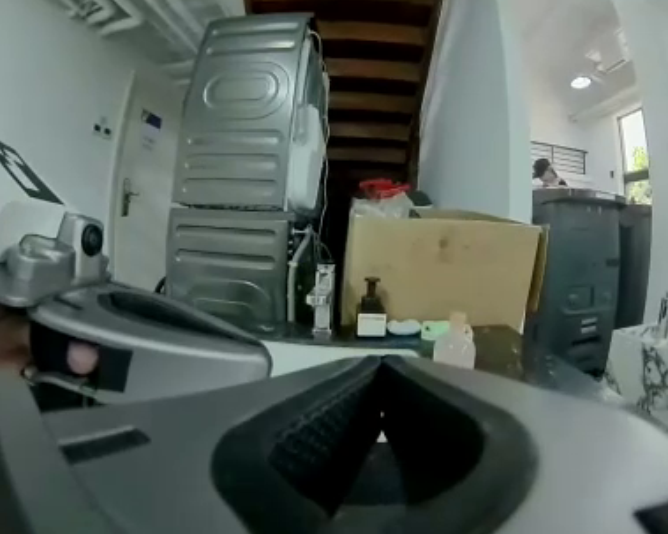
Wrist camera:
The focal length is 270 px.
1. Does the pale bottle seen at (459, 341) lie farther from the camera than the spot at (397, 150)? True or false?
False
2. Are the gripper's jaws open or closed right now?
They look closed or nearly so.
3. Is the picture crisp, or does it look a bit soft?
It looks a bit soft, with fine details such as small label text too blurred to read.
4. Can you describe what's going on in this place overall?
A grey gripper with black jaws fills the foreground, with another similar device at the left. Beyond it, bottles and other small items sit in front of a large cardboard box, beside two stacked grey metal machines. There are wooden stairs behind, a white door on the left, and dark grey bins on the right.
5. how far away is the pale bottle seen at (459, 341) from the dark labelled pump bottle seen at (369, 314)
Around 216 millimeters
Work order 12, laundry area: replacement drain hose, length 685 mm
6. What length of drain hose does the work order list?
The work order lists a drain hose length of 685 mm.
